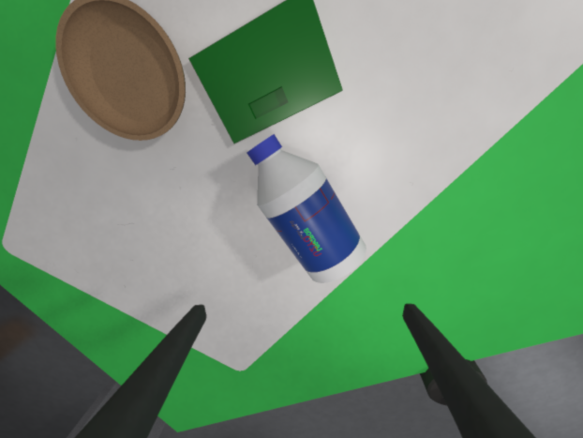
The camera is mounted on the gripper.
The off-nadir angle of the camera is 23 degrees.
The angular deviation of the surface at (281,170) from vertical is 48 degrees.
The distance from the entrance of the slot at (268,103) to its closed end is 0.7 cm.
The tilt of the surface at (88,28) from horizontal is 42 degrees.
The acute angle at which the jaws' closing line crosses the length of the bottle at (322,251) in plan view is 58 degrees.
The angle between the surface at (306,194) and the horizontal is 27 degrees.
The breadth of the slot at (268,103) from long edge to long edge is 1.4 cm.
